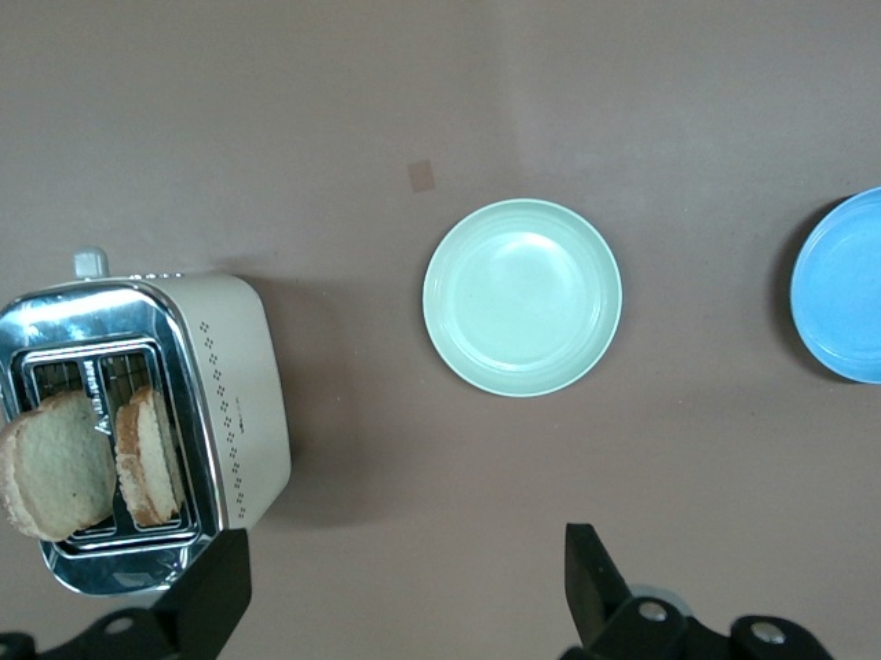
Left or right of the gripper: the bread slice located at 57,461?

left

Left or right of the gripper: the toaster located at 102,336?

left

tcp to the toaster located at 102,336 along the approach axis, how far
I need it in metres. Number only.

0.232

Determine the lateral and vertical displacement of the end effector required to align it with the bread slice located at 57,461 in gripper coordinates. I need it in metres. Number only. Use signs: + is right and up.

[-0.275, -0.050]

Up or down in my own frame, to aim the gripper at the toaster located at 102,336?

up

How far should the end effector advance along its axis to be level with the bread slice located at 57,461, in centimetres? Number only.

22.0

